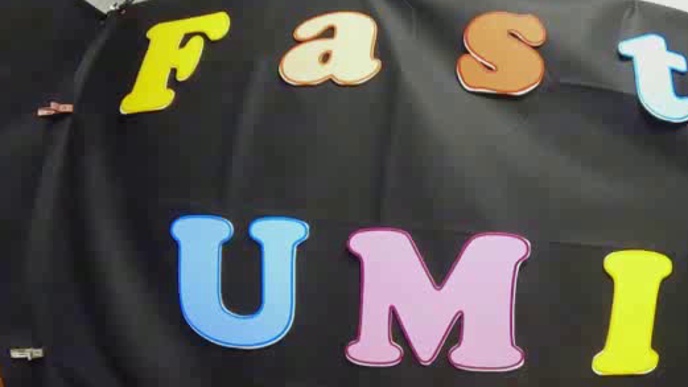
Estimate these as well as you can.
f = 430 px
<question>Is the point at (205,136) in excess of 60 cm from the lens?</question>
<answer>yep</answer>
<question>I want to know how far the point at (234,172) is from the camera. I need it in centimetres. A rough figure will do.</question>
<answer>94</answer>
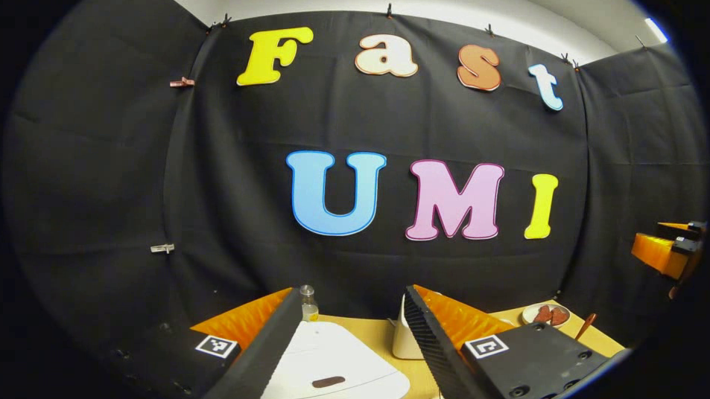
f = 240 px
<question>Is the point at (408,211) in excess of 34 cm from the lens?</question>
<answer>yep</answer>
<question>I want to know how far the point at (153,102) is from the camera. I need it in centimetres. A rough figure will do.</question>
<answer>58</answer>
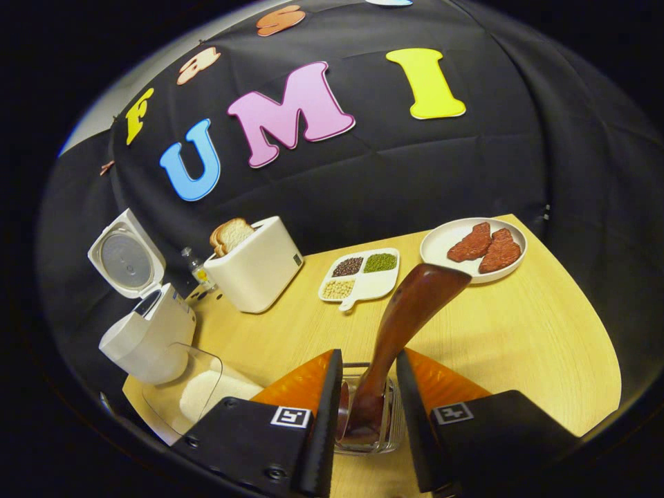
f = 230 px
<question>Is the toaster @ (256,265) in excess of 70 cm from the lens?</question>
<answer>nope</answer>
<question>I want to know how far the plate @ (473,243) is from the camera. I need it in centimetres. A rough figure will do.</question>
<answer>34</answer>
